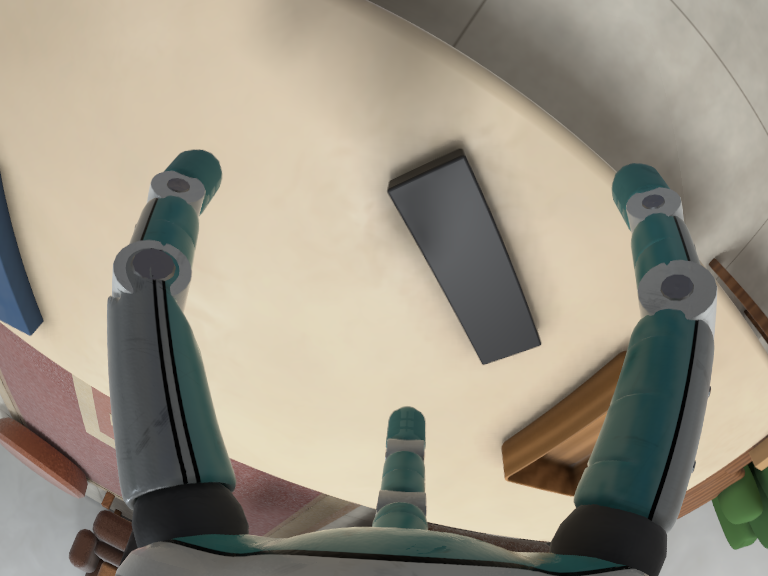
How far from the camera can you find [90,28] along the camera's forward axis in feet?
0.560

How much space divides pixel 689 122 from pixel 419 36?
86.3 centimetres

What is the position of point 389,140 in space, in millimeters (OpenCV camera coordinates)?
(3, -87, 217)

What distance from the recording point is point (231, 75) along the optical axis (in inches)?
7.76

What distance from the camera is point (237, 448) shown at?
450mm

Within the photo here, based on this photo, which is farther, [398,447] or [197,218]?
[398,447]

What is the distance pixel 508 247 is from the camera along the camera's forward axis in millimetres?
252

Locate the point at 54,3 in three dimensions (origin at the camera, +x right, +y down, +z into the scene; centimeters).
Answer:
(-24.2, -20.9, 15.4)

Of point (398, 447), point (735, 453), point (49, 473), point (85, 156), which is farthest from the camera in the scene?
point (49, 473)

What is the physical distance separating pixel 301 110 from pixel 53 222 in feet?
0.889

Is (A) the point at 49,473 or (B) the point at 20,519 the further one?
(B) the point at 20,519

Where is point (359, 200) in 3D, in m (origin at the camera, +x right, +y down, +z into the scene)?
(-0.016, -0.056, 0.242)

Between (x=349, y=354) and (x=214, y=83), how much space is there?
0.763 ft

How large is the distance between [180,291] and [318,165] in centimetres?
17.7

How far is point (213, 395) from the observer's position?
0.384 metres

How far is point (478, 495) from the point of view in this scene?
0.475 m

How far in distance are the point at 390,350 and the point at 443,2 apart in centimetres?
66.0

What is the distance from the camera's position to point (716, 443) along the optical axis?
39.8 centimetres

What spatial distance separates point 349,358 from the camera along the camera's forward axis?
327 millimetres

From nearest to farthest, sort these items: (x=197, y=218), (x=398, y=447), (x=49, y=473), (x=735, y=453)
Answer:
(x=197, y=218), (x=398, y=447), (x=735, y=453), (x=49, y=473)

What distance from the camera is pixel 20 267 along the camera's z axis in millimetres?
297

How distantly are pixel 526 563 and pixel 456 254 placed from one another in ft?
0.708

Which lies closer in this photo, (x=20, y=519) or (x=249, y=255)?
(x=249, y=255)
